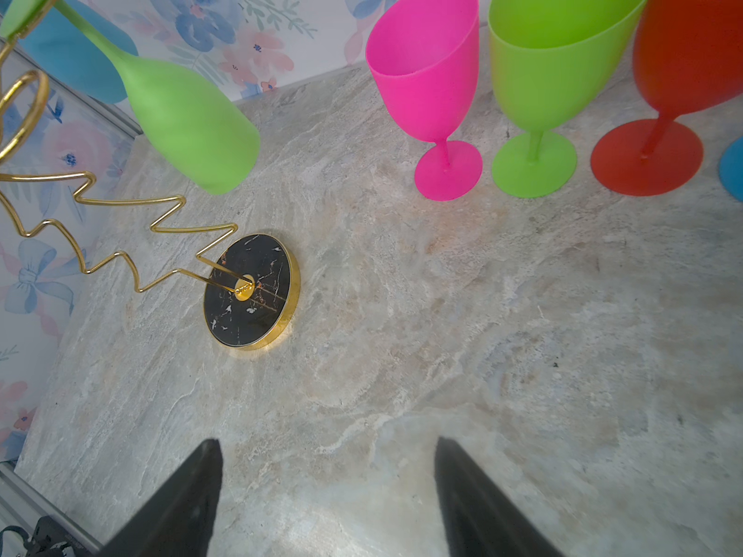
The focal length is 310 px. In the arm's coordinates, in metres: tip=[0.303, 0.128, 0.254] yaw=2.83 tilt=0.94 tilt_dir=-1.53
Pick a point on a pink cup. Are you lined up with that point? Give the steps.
Pink cup: pixel (423, 37)
Where the gripper would land if lowered vertically: (435, 428)
Offset right in the image ≈ 0.050 m (measured in the arm's xy plane; from this camera angle, the point appears left of the landing spot)
Offset up in the image ≈ 0.289 m
Image right, in the arm's axes = (cos(yaw), sin(yaw)) = (cos(2.83), sin(2.83)) = (-0.952, 0.307)
Image up, in the arm's axes = (-sin(yaw), cos(yaw)) = (-0.307, -0.952)
Move = offset right × image right + offset up × image up = 0.050 × (-0.952, 0.307) + 0.289 × (-0.307, -0.952) = (-0.136, -0.260) m
New position = tip + move = (0.303, 0.128) + (-0.136, -0.260) = (0.167, -0.132) m
Length of the move = √((-0.136)² + (-0.260)²) = 0.293 m
Lined up (within 0.02 m)? 0.293 ≥ 0.02, so no
